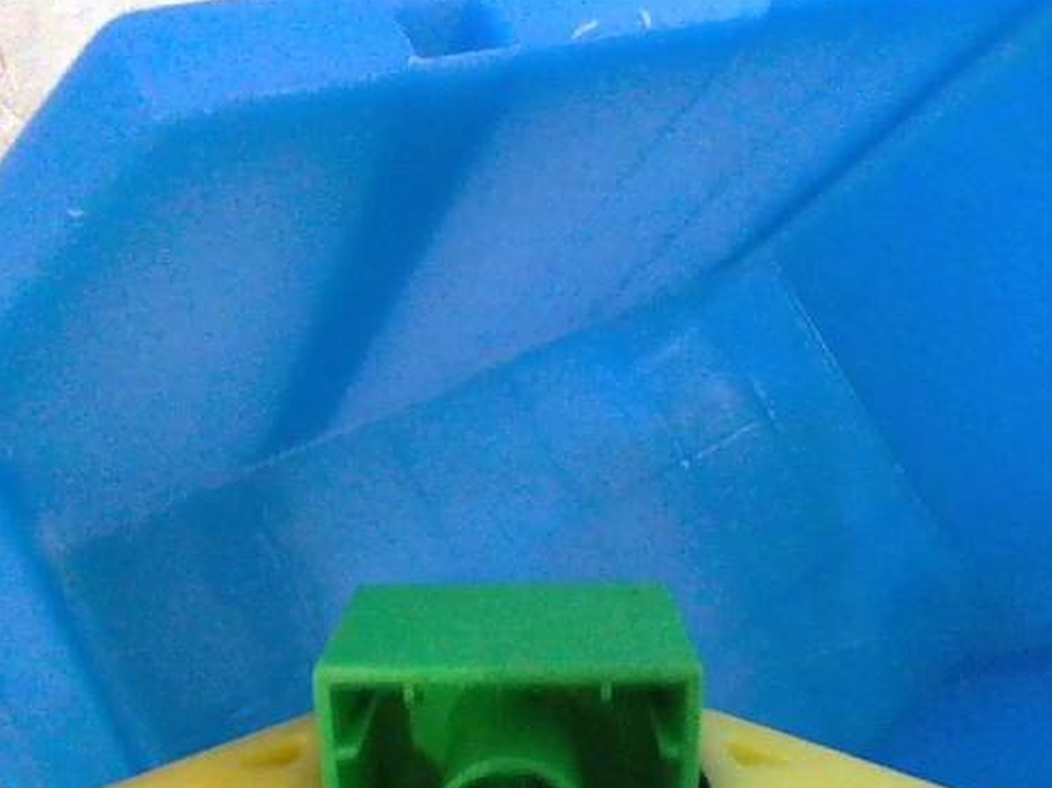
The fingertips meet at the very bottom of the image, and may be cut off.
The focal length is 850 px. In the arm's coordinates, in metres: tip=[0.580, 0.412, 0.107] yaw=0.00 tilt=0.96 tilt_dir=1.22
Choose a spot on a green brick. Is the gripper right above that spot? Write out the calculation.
Green brick: pixel (509, 724)
Where the gripper would land: (516, 754)
Error right in the picture: about -0.011 m
Error up in the picture: about 0.001 m
Picture right, in the arm's axes = (cos(yaw), sin(yaw)) = (cos(0.00), sin(0.00)) = (1.000, 0.000)
Picture up, in the arm's axes = (-sin(yaw), cos(yaw)) = (0.000, 1.000)
Move = error right * picture right + error up * picture up = -0.011 * (1.000, 0.000) + 0.001 * (0.000, 1.000) = (-0.011, 0.001) m
New position = tip + move = (0.580, 0.412) + (-0.011, 0.001) = (0.569, 0.413) m
Length of the move = sqrt((-0.011)^2 + 0.001^2) = 0.011 m
Lined up (within 0.02 m)? 0.011 < 0.02, so yes
